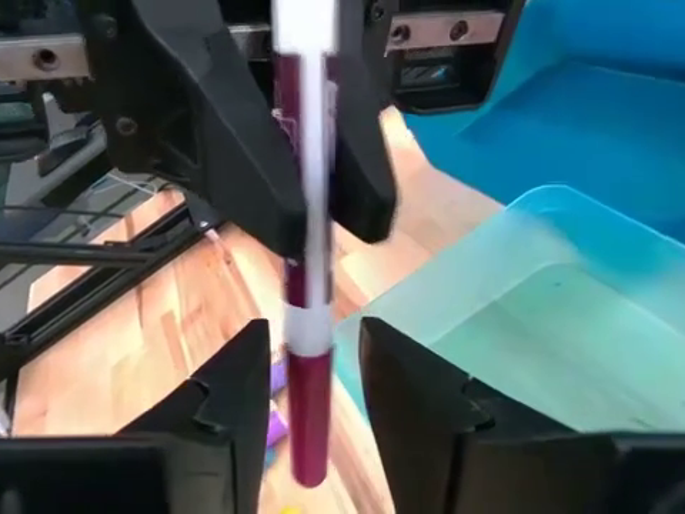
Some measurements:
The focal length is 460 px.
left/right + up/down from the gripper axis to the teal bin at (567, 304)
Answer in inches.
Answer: Right 7.2 inches, down 3.2 inches.
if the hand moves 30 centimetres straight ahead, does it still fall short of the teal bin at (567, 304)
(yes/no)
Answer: No.
